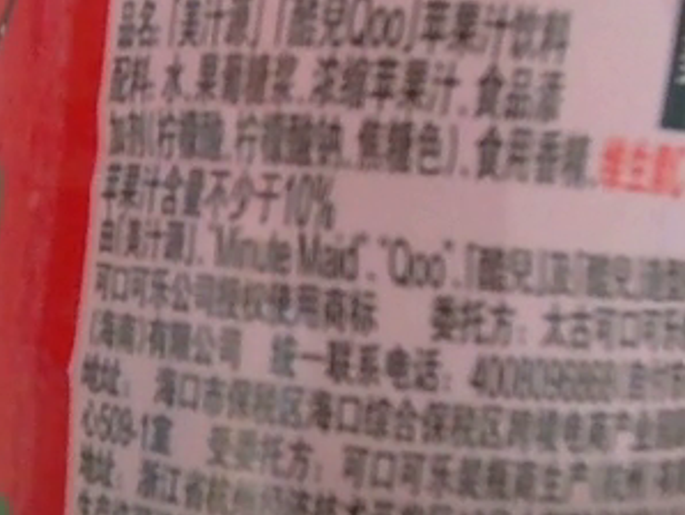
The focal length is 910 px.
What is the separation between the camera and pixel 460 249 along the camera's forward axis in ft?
0.157

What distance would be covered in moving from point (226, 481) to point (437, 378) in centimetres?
1.3

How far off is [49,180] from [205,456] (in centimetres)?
1.9

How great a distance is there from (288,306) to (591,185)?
0.017 metres

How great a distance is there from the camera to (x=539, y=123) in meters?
0.049

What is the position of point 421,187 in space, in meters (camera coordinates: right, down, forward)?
(0.004, -0.004, 0.048)

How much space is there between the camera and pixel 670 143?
0.051 m

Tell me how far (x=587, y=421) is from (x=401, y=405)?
10 mm

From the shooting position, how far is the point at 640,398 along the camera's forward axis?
0.168ft

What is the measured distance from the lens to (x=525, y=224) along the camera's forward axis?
0.159 ft

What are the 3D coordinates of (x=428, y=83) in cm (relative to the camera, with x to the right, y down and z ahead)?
(0.4, -0.9, 4.8)

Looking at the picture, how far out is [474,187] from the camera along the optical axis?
1.89 inches

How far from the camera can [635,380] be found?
0.051 meters

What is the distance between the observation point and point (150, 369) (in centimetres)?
5.0

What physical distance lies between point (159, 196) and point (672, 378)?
30mm

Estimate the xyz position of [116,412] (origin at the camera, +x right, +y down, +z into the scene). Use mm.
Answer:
(-13, 9, 51)

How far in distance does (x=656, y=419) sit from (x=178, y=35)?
34 mm

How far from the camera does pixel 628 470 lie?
51 millimetres
